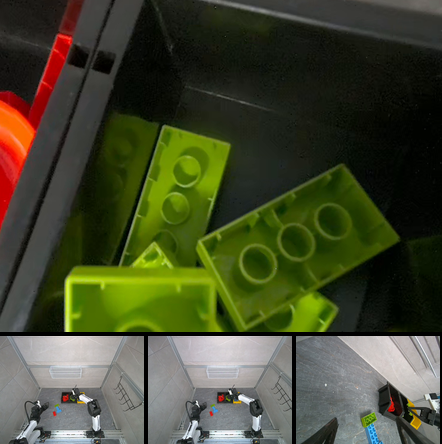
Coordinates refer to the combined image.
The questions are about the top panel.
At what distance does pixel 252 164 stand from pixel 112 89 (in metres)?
0.087

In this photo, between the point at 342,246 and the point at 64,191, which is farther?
the point at 342,246

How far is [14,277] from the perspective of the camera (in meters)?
0.110

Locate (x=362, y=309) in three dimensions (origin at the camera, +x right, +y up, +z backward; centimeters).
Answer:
(5.3, -5.3, -17.5)

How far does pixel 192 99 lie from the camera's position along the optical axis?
195mm

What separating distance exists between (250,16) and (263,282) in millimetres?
82

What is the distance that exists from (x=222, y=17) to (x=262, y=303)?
0.090 metres

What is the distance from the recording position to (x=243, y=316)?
0.141 m

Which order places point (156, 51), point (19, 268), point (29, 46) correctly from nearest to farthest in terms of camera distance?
point (19, 268)
point (156, 51)
point (29, 46)

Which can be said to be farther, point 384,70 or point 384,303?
point 384,303

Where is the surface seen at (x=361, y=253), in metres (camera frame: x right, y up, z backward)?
(0.047, -0.029, -0.156)

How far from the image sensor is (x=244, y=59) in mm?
150

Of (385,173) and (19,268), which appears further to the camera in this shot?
(385,173)

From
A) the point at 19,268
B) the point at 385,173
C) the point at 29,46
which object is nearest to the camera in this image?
the point at 19,268

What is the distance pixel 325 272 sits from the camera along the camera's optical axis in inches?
6.04

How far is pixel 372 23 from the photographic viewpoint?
0.116 metres

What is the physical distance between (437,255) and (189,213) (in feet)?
0.282

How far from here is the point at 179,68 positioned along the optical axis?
0.177 meters

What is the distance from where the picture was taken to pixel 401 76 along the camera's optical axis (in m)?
0.130

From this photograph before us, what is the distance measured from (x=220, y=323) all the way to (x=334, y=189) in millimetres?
64

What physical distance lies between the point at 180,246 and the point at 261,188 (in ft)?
0.143

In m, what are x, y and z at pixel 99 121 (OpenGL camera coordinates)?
(-0.037, 0.013, -0.117)

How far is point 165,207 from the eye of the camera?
174 millimetres
